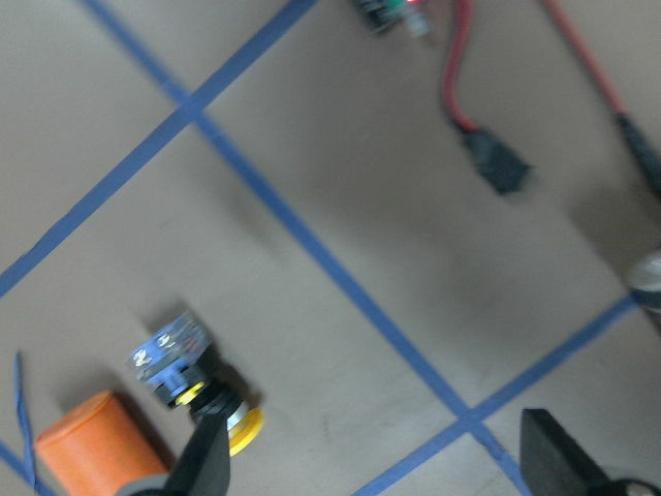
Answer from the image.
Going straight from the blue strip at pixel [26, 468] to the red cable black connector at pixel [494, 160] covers 338 mm.
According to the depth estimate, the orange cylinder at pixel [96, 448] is 255 mm from the camera.
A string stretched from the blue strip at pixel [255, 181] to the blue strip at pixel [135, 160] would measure 68 mm.
